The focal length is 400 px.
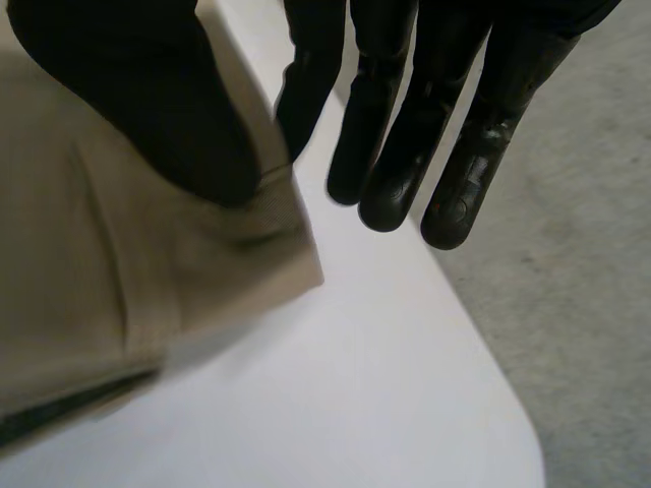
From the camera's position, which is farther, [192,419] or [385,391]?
[385,391]

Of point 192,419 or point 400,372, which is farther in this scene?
point 400,372

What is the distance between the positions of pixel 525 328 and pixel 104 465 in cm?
54.9

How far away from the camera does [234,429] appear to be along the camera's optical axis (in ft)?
0.61

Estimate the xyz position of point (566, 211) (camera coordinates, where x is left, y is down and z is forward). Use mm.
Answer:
(-307, -36, 501)

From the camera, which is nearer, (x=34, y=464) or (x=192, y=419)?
(x=34, y=464)

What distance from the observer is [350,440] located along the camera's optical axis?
24.5 centimetres

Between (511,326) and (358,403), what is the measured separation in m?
0.38

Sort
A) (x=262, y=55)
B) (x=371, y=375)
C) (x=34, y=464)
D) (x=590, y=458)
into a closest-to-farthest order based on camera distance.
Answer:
(x=34, y=464)
(x=371, y=375)
(x=262, y=55)
(x=590, y=458)

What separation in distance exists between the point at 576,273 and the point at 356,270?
328 millimetres

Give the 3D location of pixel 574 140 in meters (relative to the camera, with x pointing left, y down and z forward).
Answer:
(-0.305, -0.121, 0.481)

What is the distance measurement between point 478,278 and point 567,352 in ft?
0.49

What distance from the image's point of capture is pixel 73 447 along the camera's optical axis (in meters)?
0.14

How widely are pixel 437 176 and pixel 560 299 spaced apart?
0.23 m

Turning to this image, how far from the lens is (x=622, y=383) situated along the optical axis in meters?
0.52

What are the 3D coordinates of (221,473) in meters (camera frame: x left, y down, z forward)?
(0.043, 0.099, 0.170)

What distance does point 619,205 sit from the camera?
1.558 ft

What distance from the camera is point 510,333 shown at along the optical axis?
1.849 ft

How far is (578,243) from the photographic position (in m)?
0.50

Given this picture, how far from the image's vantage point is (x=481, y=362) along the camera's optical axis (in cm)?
52.8

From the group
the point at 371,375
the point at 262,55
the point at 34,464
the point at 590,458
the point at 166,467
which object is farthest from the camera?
the point at 590,458

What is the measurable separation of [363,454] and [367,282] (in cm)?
15.9

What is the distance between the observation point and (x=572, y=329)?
528 millimetres
